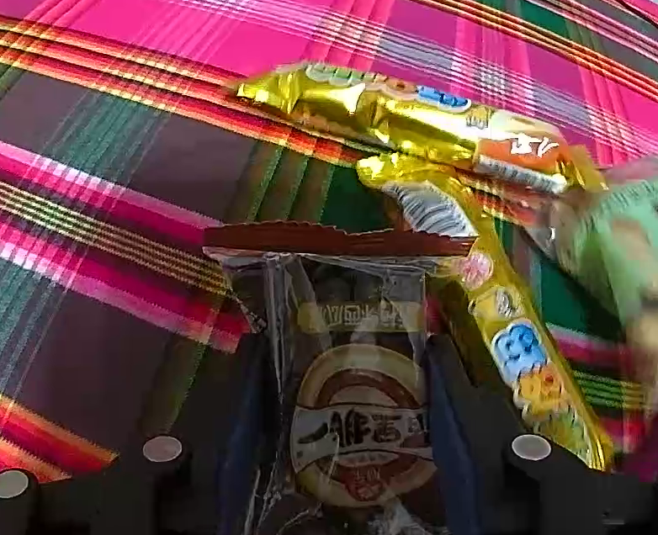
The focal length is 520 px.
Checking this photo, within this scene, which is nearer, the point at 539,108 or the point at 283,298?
the point at 283,298

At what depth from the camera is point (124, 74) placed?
0.593 feet

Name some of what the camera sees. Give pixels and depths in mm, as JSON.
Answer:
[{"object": "table", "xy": [22, 174], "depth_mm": 148}, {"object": "round brown label", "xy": [355, 411], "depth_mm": 105}, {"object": "mint-green label", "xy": [655, 253], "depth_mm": 126}]

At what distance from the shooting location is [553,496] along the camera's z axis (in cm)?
6.7

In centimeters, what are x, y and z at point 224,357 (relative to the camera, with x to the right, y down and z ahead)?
(-2.7, 2.4, 13.2)

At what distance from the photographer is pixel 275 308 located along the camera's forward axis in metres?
0.114

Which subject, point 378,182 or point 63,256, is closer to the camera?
point 63,256

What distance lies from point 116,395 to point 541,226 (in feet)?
0.474

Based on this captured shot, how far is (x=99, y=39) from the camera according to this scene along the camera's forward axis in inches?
7.46

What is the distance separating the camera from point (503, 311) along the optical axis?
12.8 cm

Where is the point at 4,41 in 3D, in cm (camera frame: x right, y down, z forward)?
(-14.5, -9.6, 18.0)

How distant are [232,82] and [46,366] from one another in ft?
0.409

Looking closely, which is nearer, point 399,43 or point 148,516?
point 148,516

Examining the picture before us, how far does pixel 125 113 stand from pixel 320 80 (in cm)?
7.1

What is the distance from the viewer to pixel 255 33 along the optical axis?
209 millimetres

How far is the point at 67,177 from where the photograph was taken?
0.151m

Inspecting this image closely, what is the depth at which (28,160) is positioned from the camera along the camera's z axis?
15.1 centimetres

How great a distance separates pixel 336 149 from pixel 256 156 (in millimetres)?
29
